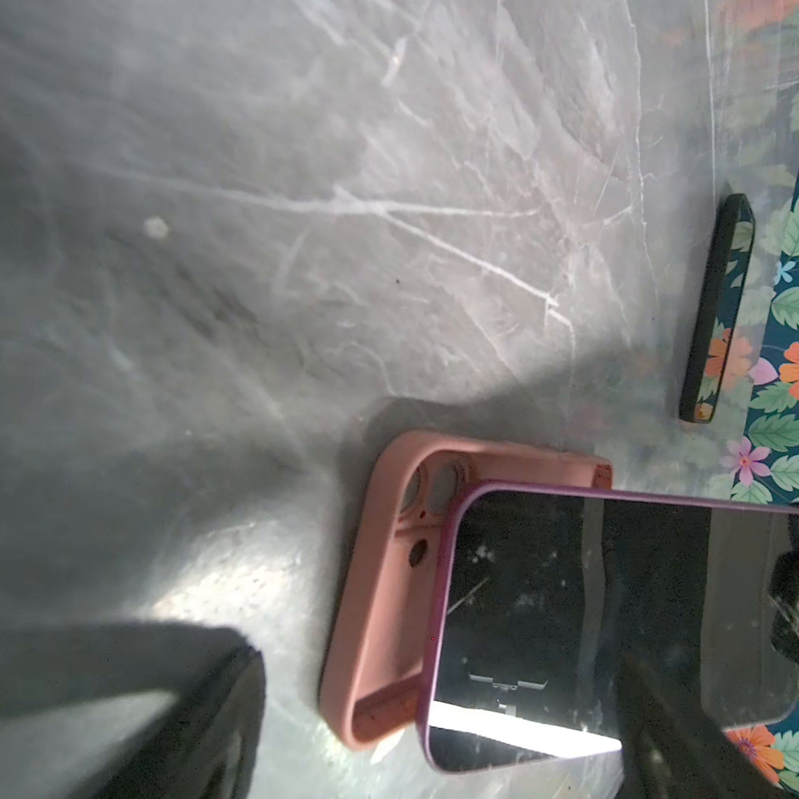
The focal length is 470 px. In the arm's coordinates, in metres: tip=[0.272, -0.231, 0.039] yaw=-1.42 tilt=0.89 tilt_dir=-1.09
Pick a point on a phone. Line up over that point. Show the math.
Phone: pixel (561, 605)
Spot straight below the gripper: (364, 627)
Gap right in the image: about 0.050 m
Gap up in the image: about -0.010 m, ignoring height (the point only appears above the landing spot because of the viewpoint)
Image right, in the arm's axes = (cos(yaw), sin(yaw)) = (cos(-1.42), sin(-1.42)) = (0.150, -0.989)
Image up, in the arm's axes = (-sin(yaw), cos(yaw)) = (0.989, 0.150)
Move = gap right * image right + gap up * image up = 0.050 * (0.150, -0.989) + (-0.010) * (0.989, 0.150) = (-0.002, -0.051) m
New position = tip + move = (0.272, -0.231) + (-0.002, -0.051) = (0.270, -0.282) m
Distance to move = sqrt((-0.002)^2 + (-0.051)^2) = 0.051 m
Lined up before moving (within 0.02 m)? 0.051 >= 0.02, so no
